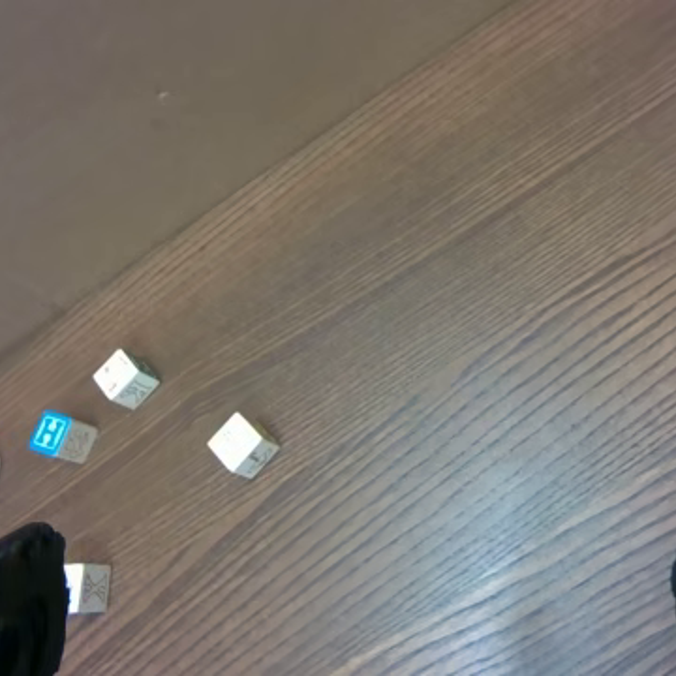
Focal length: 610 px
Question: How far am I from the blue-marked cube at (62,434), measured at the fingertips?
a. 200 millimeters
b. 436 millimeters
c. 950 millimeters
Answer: b.

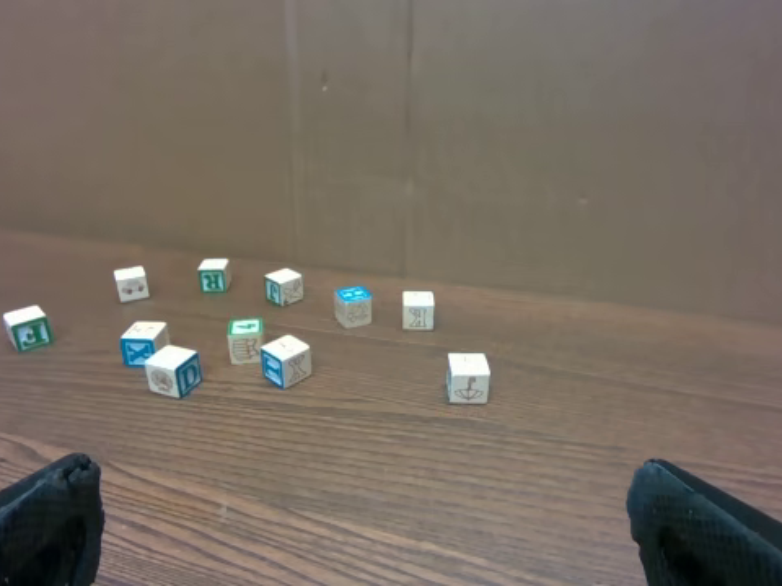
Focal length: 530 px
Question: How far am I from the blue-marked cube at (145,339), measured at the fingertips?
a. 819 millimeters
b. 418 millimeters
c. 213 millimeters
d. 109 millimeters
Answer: b.

